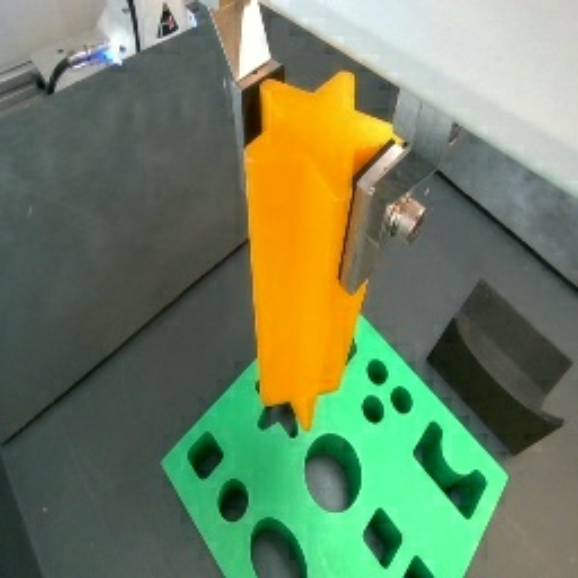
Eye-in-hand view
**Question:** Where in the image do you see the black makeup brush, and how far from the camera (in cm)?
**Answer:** not in view

